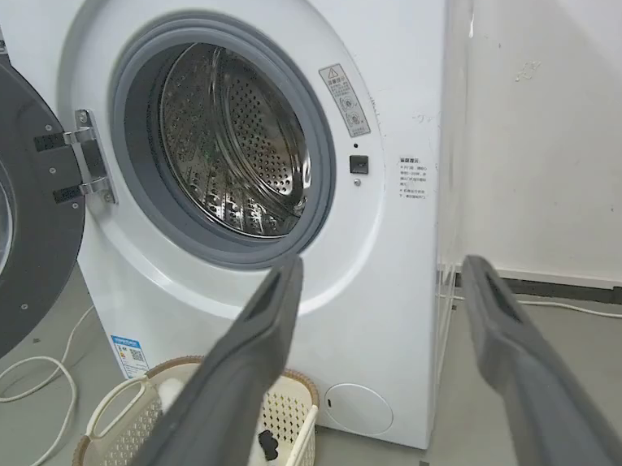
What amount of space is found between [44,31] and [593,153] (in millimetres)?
980

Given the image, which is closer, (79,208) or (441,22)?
(441,22)

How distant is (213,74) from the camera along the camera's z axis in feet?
2.341

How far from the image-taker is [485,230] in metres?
0.949

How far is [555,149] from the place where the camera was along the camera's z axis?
31.96 inches

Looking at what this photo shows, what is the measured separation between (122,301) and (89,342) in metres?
0.390

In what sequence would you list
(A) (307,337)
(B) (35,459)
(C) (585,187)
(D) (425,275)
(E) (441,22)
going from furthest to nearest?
(C) (585,187)
(B) (35,459)
(A) (307,337)
(D) (425,275)
(E) (441,22)

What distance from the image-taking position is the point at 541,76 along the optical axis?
0.774m

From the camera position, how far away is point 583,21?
707mm

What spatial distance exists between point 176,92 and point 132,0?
0.156 m

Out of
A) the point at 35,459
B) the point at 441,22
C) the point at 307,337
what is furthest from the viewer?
the point at 35,459

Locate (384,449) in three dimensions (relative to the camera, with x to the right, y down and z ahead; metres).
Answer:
(0.122, 0.361, 0.642)

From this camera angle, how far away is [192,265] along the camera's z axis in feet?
2.141

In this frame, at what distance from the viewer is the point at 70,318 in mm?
1143

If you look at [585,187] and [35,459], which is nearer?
[35,459]

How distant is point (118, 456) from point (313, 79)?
0.589 m

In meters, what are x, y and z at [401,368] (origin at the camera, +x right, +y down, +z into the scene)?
(0.126, 0.192, 0.545)

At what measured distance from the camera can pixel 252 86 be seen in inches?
32.08

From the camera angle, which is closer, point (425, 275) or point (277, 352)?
point (277, 352)

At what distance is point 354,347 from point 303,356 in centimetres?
8.8

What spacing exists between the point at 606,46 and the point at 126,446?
43.08 inches

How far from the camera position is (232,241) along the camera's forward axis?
26.39 inches

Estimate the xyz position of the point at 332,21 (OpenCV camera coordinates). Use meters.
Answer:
(0.022, -0.213, 0.406)
